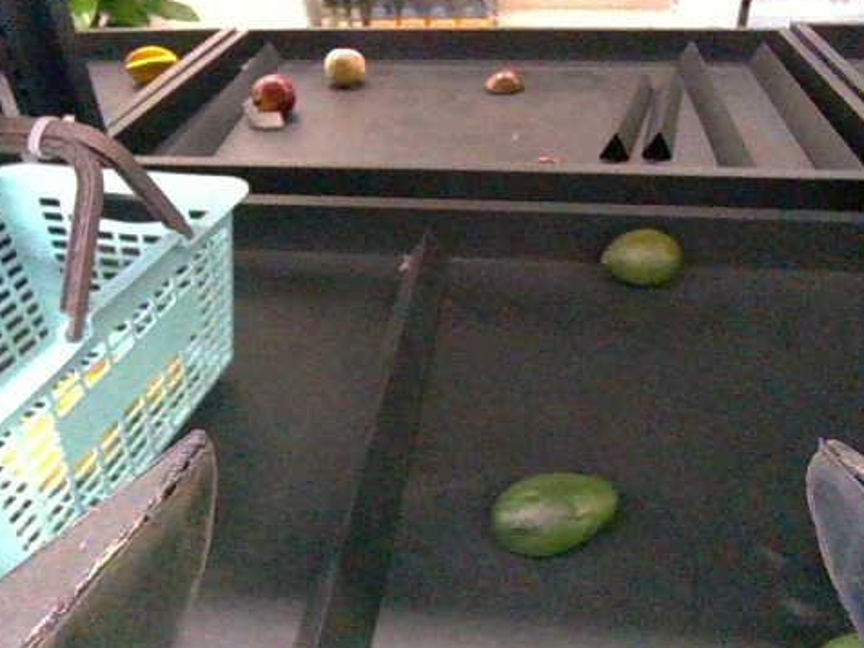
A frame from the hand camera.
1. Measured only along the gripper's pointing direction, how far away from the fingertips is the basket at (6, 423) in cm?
22.8 centimetres
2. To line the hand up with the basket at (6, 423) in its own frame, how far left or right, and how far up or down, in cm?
25.2 centimetres left, then 18.4 centimetres down
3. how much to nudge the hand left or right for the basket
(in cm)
25.2 centimetres left
